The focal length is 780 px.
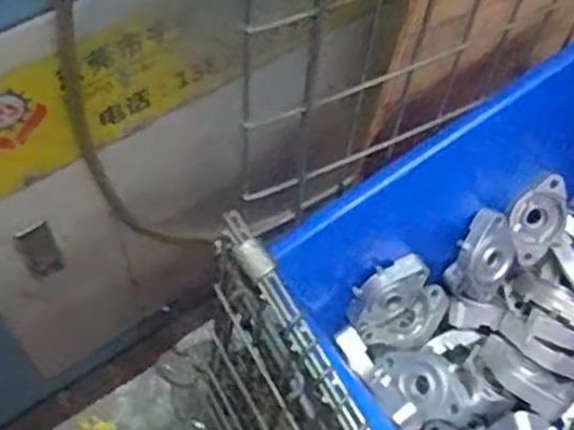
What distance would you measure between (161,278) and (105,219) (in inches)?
6.33

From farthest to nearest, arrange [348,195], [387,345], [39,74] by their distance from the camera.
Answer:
1. [387,345]
2. [348,195]
3. [39,74]

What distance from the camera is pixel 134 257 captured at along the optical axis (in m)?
0.77

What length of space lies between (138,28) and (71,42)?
54mm

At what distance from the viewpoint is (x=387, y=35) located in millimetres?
657

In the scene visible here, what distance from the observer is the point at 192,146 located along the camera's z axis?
69.4 centimetres

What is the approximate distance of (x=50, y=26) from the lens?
0.50 m

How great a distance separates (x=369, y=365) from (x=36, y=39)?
46.5 centimetres

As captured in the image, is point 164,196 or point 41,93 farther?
point 164,196

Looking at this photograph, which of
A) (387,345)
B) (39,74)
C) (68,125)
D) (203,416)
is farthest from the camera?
(203,416)

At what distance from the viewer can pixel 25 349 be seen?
29.53 inches

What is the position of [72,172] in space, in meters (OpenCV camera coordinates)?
(-0.173, -0.034, 0.631)

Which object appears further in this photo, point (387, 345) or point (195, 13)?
point (387, 345)

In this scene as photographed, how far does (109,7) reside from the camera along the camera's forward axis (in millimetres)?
519

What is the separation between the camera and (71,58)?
53.5 centimetres

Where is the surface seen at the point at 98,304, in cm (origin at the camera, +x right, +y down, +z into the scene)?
(-18.8, 8.9, 77.9)

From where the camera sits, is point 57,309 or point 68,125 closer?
point 68,125

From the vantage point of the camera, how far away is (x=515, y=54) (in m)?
0.69

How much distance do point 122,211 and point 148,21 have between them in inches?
8.21

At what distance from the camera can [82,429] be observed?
100.2cm

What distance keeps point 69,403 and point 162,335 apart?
0.14 metres

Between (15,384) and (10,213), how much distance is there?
0.25 meters

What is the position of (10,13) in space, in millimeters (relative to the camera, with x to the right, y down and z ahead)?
(-170, -124, 482)
